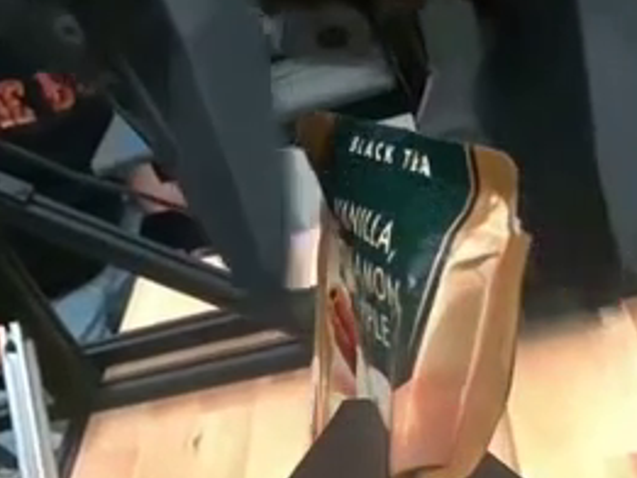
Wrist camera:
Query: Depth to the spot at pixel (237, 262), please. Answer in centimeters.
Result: 10.3
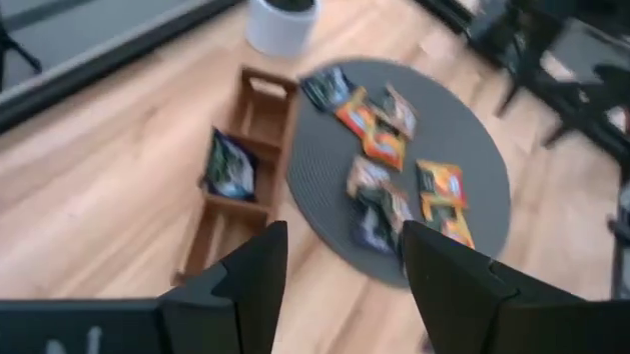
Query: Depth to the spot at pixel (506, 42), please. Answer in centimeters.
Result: 62.8
